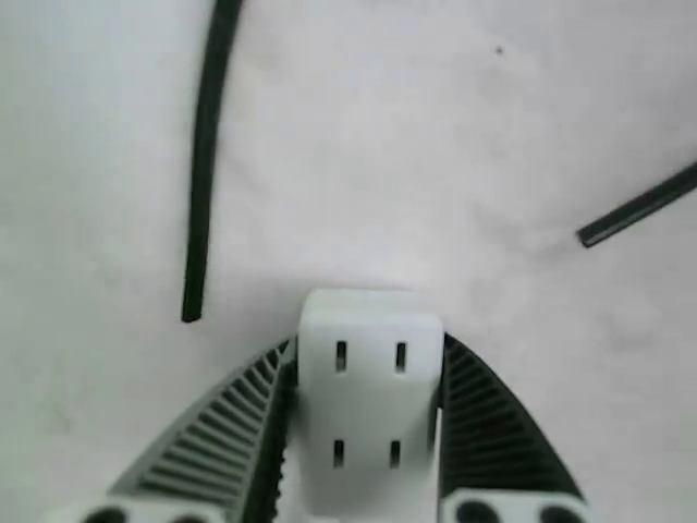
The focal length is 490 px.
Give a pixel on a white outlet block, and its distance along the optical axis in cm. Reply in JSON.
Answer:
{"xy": [367, 380], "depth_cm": 10.5}

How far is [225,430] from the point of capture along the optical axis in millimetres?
92

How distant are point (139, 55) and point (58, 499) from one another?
0.430ft

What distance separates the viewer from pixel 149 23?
0.09m

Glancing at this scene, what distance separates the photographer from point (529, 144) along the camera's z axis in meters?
0.10

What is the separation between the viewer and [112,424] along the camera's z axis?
131 millimetres

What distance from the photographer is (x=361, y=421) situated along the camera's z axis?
0.11 metres

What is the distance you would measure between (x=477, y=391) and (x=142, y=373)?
0.08 meters

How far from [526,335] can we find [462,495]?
0.172 ft

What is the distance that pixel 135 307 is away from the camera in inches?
4.46

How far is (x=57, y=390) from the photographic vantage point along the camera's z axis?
0.411 ft

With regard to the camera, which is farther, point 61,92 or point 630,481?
point 630,481

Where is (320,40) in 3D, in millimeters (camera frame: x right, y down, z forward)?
(-3, -37, 86)

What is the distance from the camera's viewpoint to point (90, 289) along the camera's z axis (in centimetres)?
11.1

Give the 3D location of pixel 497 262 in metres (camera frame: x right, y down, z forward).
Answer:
(0.035, 0.001, 0.107)

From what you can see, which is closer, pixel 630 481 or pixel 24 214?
pixel 24 214

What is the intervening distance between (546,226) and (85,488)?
0.470 ft
